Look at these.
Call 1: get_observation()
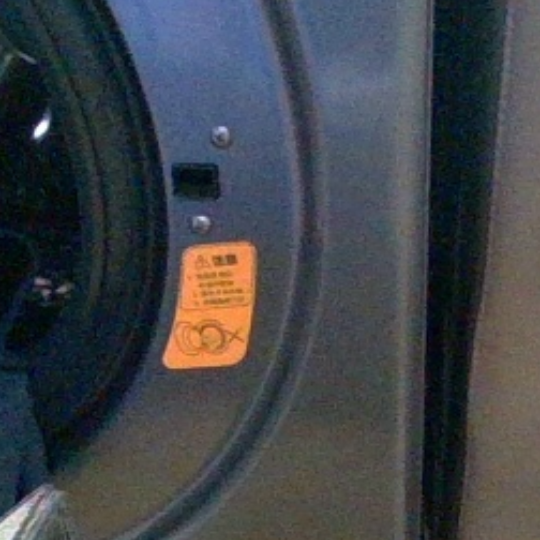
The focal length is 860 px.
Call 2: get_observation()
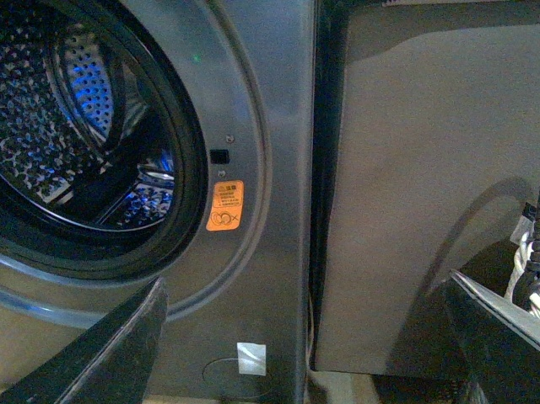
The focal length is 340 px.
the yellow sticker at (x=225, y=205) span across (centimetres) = 3.3
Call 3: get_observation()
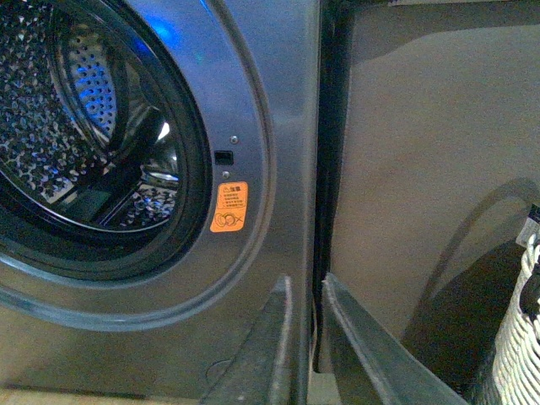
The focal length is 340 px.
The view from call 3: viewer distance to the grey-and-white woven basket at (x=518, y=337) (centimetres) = 28.2
